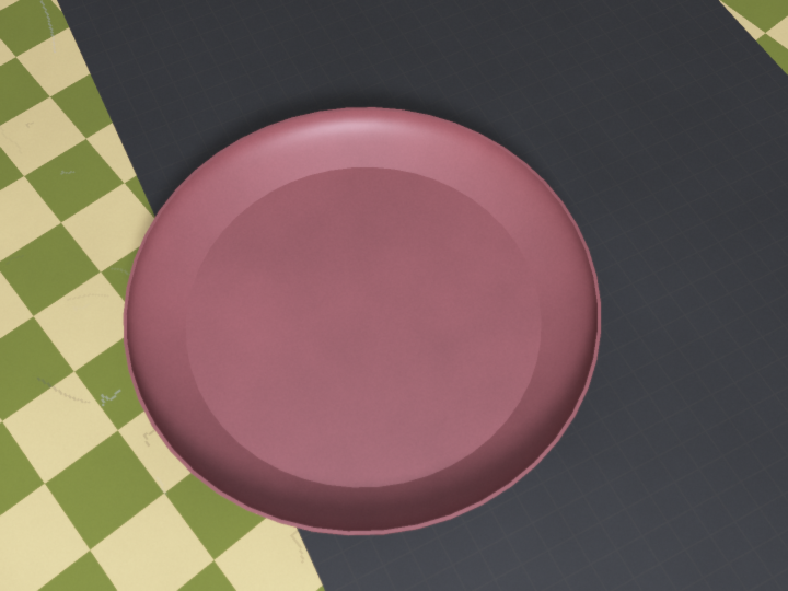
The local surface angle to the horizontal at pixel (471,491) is 36°.
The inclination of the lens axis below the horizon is 63°.
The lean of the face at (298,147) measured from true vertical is 57°.
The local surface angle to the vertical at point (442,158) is 62°.
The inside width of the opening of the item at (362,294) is 14 centimetres.
